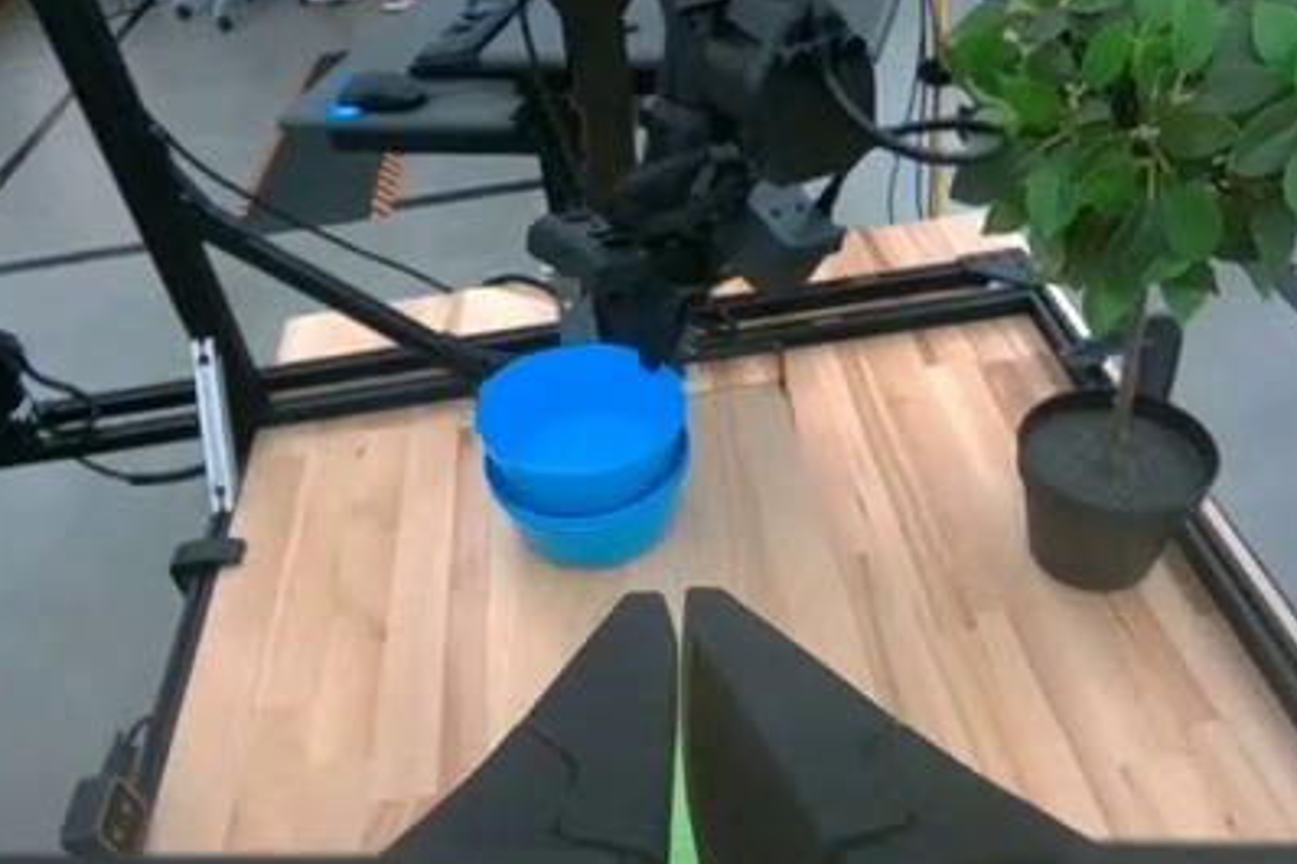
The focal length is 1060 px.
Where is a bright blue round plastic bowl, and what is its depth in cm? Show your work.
Position in the image: (581, 418)
Endpoints: (477, 430), (685, 430)
Size in the image = 685 − 477 = 208 px
Physical size ≈ 12.1 cm
Distance = focal length × physical size / size in the image = 1060 × 12.1 / 208 = 61.7 cm
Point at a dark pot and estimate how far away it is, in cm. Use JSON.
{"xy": [1112, 510], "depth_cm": 65.2}
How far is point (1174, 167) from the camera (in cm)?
46.5
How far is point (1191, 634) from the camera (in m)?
0.69
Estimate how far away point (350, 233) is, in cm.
294.8
